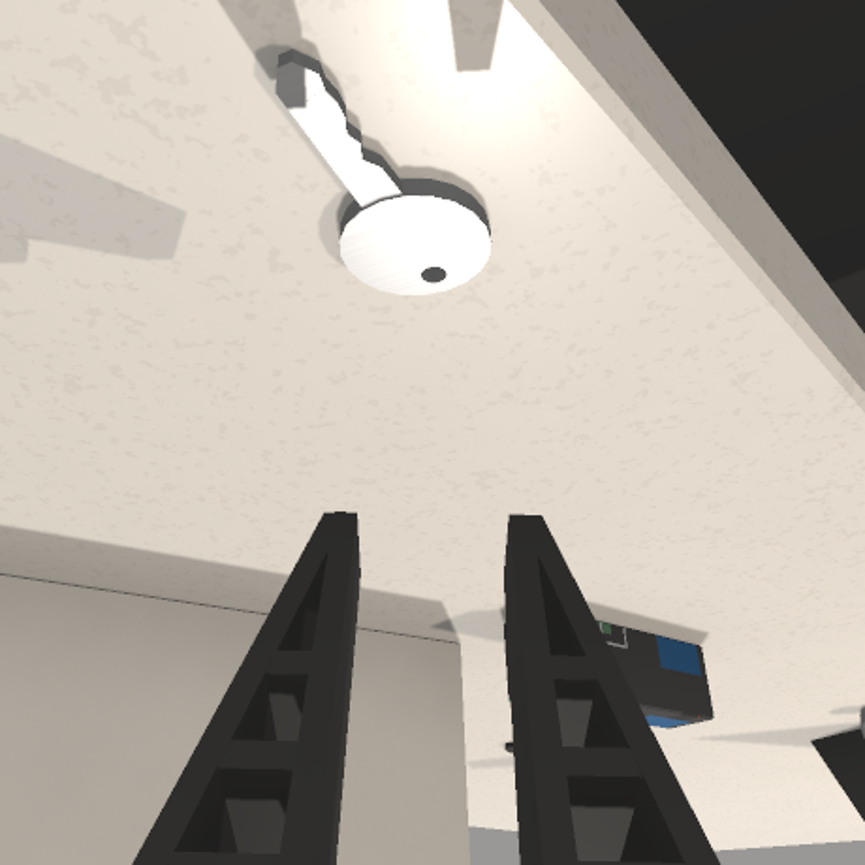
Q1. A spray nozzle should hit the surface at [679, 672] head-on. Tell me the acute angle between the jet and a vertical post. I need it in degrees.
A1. 90°

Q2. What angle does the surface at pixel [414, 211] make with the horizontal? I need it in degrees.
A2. 0°

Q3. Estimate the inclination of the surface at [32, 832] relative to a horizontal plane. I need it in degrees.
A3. 90°

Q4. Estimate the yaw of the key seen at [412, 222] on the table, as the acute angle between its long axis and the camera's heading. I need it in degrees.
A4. 14°

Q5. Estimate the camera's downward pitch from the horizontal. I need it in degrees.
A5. 29°

